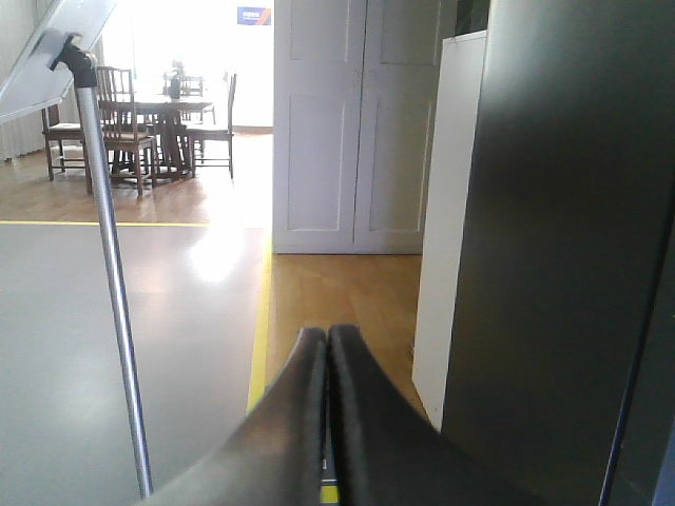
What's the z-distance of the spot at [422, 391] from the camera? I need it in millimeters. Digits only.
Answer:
1709
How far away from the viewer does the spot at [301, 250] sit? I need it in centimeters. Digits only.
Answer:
299.1
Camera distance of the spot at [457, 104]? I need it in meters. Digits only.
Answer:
1.412
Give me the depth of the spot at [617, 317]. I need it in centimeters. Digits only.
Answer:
66.1
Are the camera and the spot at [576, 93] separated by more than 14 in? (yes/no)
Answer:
Yes
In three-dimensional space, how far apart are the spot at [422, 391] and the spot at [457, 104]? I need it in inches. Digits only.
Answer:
36.4
